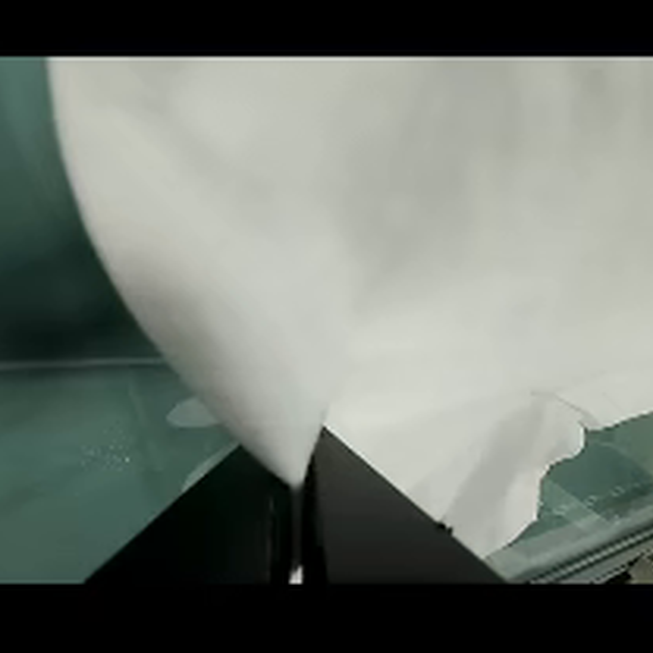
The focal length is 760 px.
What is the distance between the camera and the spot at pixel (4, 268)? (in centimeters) About 13.4 centimeters.
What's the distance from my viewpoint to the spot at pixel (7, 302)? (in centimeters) About 13.8 centimeters.
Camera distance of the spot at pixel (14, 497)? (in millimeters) About 170 millimeters.
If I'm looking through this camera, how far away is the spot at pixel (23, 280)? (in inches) About 5.4 inches.
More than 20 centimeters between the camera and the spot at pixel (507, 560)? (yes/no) Yes.
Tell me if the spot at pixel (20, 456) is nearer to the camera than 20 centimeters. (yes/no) Yes.
